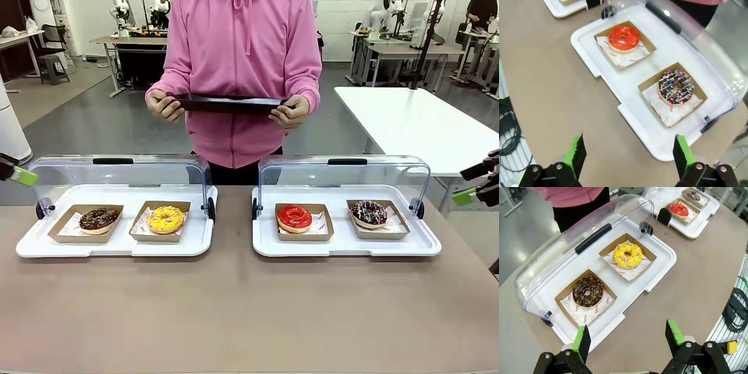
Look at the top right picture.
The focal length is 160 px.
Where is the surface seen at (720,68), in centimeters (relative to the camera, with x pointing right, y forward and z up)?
(17.4, 25.7, 4.5)

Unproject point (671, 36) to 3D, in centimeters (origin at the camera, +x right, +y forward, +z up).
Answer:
(16.2, 50.9, 19.2)

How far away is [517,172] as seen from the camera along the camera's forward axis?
0.455 metres

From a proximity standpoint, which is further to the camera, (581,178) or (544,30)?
(544,30)

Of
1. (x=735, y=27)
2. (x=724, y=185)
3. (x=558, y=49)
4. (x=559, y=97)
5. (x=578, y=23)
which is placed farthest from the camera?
(x=735, y=27)

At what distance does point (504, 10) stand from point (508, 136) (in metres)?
0.597

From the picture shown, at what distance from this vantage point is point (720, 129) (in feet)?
1.320

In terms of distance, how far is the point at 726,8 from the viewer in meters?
2.033

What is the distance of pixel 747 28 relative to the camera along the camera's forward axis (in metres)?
1.900

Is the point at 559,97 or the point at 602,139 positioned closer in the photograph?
the point at 602,139

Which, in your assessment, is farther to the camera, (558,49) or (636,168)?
(558,49)

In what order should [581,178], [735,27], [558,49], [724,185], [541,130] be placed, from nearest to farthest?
[724,185], [581,178], [541,130], [558,49], [735,27]

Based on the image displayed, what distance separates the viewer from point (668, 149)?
36.6 centimetres

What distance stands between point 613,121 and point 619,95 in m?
0.070

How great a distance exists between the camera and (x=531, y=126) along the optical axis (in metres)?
0.386

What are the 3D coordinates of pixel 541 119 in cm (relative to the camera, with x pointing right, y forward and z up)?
(-22.0, 39.6, -6.9)

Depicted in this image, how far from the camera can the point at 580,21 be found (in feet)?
1.746

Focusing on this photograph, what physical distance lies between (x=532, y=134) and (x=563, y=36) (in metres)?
0.326

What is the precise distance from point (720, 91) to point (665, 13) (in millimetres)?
303

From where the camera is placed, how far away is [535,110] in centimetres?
40.4

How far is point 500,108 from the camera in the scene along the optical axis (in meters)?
0.531

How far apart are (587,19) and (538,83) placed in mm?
284

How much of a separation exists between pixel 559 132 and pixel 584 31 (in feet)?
1.024
